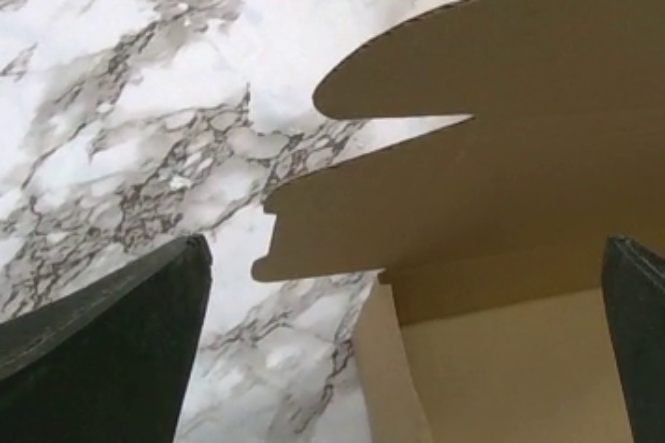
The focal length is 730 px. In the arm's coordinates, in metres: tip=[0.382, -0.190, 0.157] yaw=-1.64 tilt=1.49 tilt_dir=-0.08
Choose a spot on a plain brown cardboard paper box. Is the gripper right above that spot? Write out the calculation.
Plain brown cardboard paper box: pixel (664, 114)
Spot straight below the gripper: (322, 435)
Offset right in the image: about 0.074 m
Offset up in the image: about 0.057 m
Image right, in the arm's axes = (cos(yaw), sin(yaw)) = (cos(-1.64), sin(-1.64)) = (-0.069, -0.998)
Image up, in the arm's axes = (-sin(yaw), cos(yaw)) = (0.998, -0.069)
Move = offset right * image right + offset up * image up = 0.074 * (-0.069, -0.998) + 0.057 * (0.998, -0.069) = (0.052, -0.078) m
New position = tip + move = (0.382, -0.190) + (0.052, -0.078) = (0.434, -0.268) m
Distance to move = sqrt(0.052^2 + (-0.078)^2) = 0.094 m
Lined up (within 0.02 m)? 0.094 >= 0.02, so no
